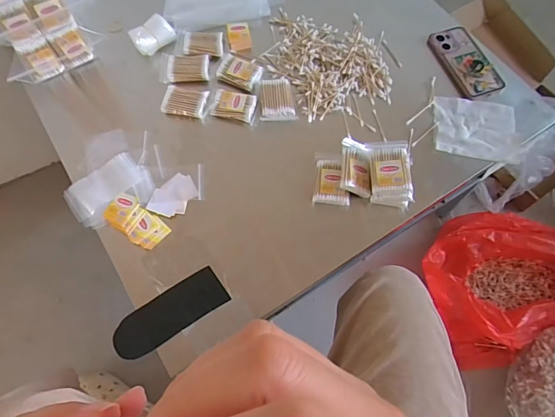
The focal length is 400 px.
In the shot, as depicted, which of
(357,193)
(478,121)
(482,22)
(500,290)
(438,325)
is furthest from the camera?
(482,22)

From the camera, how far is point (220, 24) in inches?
30.72

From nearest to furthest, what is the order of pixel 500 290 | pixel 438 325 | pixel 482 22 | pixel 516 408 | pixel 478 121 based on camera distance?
pixel 438 325
pixel 478 121
pixel 516 408
pixel 500 290
pixel 482 22

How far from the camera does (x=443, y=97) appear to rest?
0.723 metres

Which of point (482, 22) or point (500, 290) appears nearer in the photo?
point (500, 290)

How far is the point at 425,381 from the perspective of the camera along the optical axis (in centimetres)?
48.1

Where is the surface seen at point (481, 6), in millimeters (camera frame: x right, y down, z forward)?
(601, -596, 1180)

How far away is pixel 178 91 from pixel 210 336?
1.381 feet

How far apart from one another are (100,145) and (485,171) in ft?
2.172

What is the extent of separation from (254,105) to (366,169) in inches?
8.84

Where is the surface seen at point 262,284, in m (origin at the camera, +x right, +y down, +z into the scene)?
(-0.022, 0.112, 0.591)

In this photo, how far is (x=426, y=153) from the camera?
2.230 feet

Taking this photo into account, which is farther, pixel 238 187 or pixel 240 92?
pixel 240 92

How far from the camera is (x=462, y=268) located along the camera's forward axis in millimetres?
998

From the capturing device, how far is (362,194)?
63.5 centimetres

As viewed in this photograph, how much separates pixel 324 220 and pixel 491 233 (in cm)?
56.8

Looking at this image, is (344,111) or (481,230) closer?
(344,111)

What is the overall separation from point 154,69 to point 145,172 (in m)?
0.229

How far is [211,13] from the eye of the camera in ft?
2.577

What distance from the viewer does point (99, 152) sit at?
2.192 feet

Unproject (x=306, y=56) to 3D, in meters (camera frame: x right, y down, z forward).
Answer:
(0.054, -0.281, 0.745)

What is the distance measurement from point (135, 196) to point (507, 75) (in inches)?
27.20

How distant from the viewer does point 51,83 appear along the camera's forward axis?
2.461 feet
